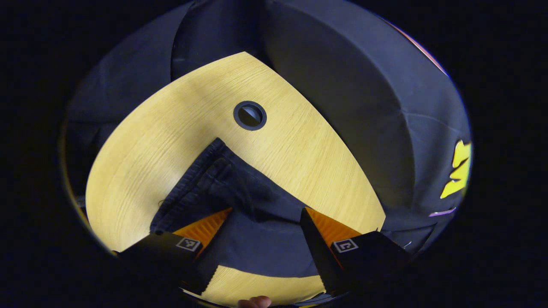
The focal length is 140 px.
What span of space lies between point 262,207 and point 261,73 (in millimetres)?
284

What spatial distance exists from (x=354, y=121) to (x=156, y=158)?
14.12 inches

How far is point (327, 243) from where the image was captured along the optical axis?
0.073m

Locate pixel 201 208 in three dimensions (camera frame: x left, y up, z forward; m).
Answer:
(0.090, -0.072, 0.142)

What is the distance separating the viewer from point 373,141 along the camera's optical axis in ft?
0.860

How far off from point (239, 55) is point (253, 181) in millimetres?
301

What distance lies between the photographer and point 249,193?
17.5cm

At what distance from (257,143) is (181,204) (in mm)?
147

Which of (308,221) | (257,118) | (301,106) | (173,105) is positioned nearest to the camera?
(308,221)

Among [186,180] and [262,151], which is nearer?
[186,180]

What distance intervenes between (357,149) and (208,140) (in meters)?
0.348

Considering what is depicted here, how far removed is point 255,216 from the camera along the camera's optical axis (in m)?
0.174

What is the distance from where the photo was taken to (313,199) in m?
0.246

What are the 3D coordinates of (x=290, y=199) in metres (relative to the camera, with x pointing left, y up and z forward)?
(-0.027, -0.075, 0.204)

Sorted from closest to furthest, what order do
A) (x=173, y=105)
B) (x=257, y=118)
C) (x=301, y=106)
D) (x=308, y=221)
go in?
(x=308, y=221) < (x=173, y=105) < (x=257, y=118) < (x=301, y=106)

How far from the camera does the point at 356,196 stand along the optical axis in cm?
35.1

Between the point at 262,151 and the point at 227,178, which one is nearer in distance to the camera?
the point at 227,178

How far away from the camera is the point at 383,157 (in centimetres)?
27.9

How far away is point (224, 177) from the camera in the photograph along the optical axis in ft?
0.538

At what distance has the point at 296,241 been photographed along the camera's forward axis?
0.640 feet

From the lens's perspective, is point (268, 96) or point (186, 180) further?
point (268, 96)

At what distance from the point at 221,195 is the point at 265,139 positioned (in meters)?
0.118

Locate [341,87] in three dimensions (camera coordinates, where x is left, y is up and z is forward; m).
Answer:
(-0.125, 0.146, 0.201)
